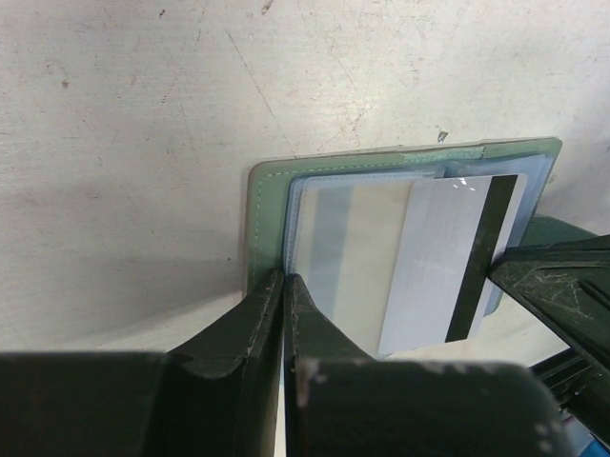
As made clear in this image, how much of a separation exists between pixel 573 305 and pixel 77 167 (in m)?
0.195

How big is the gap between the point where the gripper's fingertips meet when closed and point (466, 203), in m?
0.085

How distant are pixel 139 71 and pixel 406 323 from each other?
6.11 inches

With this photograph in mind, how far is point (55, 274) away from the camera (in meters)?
0.115

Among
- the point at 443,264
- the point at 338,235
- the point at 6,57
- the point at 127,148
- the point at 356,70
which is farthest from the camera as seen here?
the point at 443,264

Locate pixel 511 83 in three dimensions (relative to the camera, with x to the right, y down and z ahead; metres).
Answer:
(0.081, -0.057, 0.163)

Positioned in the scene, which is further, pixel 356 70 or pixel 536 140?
pixel 536 140

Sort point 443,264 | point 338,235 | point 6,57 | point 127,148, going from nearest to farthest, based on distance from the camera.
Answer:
point 6,57 < point 127,148 < point 338,235 < point 443,264

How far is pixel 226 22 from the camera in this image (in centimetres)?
10.2

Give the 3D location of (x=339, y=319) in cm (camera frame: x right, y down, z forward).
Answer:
(1.5, 3.9, 17.5)

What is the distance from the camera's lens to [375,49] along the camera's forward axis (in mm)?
127

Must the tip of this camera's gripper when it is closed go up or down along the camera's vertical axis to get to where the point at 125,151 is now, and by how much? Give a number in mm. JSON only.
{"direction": "up", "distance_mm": 39}

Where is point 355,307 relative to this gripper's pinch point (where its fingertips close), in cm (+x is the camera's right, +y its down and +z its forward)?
(2.9, 1.5, 2.6)

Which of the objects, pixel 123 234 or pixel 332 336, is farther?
pixel 123 234

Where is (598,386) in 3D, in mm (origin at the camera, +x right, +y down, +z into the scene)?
(301, 162, 422)

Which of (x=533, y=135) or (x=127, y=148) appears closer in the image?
(x=127, y=148)

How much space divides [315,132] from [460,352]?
20.9 centimetres

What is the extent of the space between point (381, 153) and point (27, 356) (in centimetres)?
13.2

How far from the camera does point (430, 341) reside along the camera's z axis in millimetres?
210

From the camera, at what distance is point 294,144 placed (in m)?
0.130

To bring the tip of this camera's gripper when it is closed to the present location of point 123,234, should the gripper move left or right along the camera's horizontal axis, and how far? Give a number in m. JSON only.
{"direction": "left", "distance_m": 0.045}

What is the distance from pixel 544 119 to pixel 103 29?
0.180 meters

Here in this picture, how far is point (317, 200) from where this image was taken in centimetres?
14.1

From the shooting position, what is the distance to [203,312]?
0.486 ft

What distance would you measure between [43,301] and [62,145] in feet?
0.157

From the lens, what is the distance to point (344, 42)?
12.0 centimetres

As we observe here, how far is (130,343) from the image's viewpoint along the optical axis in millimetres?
140
